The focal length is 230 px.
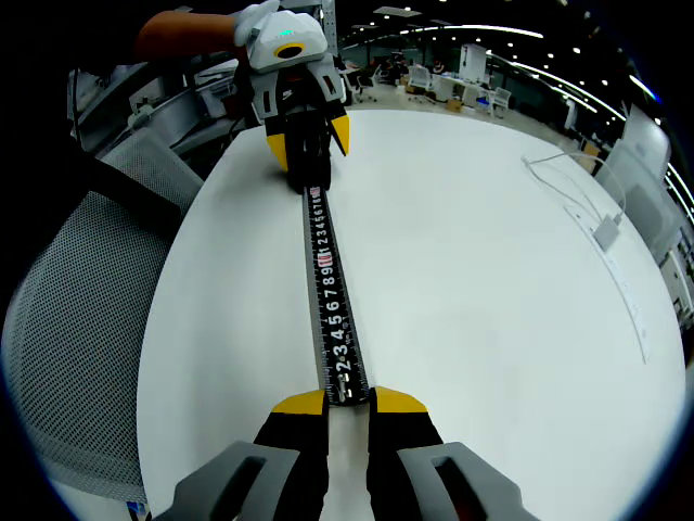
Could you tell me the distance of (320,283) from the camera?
0.526 feet

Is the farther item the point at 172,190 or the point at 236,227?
the point at 172,190

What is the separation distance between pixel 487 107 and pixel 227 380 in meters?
4.999

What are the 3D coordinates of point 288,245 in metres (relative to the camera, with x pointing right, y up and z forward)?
(-0.054, 0.027, 0.196)

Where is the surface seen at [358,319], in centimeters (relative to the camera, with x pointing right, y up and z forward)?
(0.6, -3.0, 15.5)

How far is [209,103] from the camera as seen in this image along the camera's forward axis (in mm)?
812

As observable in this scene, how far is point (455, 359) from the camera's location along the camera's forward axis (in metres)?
0.135

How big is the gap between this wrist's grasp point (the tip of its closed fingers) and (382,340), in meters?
0.033

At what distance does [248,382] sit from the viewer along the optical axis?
0.425 ft

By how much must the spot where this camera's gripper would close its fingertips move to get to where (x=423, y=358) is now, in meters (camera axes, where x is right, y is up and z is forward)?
(0.044, 0.008, 0.012)

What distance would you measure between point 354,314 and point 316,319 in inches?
1.04

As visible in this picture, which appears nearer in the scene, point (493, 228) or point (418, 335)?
point (418, 335)

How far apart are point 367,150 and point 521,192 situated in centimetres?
24.0

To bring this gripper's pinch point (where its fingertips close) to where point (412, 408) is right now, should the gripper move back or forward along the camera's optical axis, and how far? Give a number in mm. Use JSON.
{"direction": "back", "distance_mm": 47}

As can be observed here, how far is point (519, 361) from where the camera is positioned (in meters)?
0.128

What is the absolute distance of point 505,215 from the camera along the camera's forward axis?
21.9 centimetres

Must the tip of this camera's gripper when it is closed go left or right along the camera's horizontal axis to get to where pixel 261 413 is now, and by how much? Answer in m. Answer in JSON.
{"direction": "left", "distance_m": 0.059}

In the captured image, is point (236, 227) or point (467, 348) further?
point (236, 227)

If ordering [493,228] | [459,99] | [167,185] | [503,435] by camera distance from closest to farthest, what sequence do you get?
[503,435]
[493,228]
[167,185]
[459,99]

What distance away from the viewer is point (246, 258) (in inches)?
7.48

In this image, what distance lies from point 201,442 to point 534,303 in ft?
0.930

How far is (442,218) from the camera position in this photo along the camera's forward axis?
8.36 inches

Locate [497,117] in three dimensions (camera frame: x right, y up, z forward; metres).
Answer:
(2.749, 2.958, 2.863)

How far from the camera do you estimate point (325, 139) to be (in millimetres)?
223

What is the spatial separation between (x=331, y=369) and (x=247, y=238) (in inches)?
5.92

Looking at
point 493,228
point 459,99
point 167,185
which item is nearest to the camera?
point 493,228

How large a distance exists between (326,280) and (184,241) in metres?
0.183
